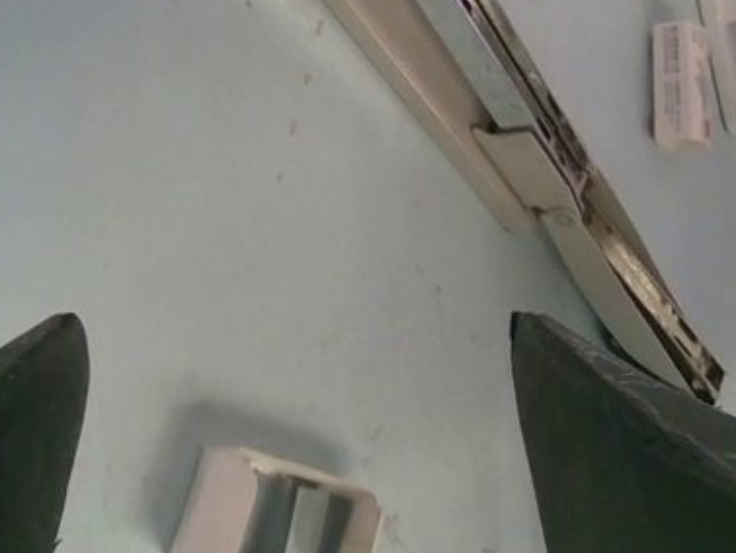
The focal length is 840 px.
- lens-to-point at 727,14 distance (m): 0.42
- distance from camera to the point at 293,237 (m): 0.23
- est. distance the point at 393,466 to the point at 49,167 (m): 0.14
